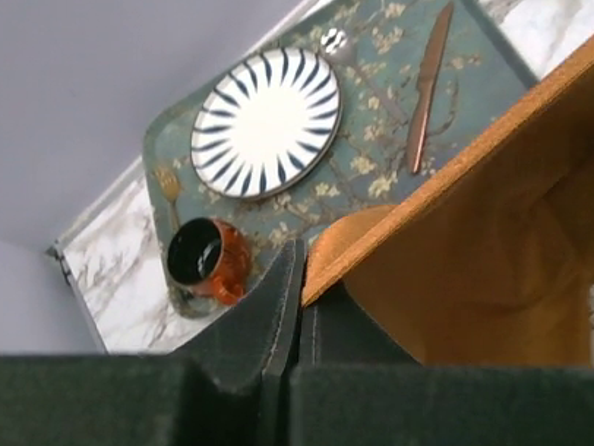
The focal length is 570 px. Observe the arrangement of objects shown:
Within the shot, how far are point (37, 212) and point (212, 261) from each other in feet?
0.954

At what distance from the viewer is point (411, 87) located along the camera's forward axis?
0.611 meters

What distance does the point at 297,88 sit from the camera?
2.206 feet

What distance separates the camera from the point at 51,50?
24.71 inches

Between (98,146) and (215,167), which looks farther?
(98,146)

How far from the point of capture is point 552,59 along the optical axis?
552 millimetres

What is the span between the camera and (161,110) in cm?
75.9

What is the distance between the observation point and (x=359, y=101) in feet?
2.086

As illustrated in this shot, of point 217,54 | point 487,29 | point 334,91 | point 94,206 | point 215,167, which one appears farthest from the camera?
point 94,206

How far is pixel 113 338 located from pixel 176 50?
35.4 cm

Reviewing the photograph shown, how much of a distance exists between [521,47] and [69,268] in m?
0.617

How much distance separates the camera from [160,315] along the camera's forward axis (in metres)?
0.671

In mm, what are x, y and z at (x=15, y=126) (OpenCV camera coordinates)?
(-322, -111, 669)

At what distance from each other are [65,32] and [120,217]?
24.2cm

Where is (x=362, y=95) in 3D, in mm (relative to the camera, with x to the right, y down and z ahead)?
(74, -144, 637)

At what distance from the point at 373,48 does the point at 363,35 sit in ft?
0.089

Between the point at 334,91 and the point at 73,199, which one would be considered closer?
the point at 334,91

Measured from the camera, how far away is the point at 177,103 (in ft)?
2.492

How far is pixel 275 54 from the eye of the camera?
2.325 feet

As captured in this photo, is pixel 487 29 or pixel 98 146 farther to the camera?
pixel 98 146

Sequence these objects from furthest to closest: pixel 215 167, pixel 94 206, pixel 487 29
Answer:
pixel 94 206 → pixel 215 167 → pixel 487 29

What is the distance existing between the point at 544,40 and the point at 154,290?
0.513 metres

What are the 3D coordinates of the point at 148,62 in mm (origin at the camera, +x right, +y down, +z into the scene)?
(-181, -197, 700)
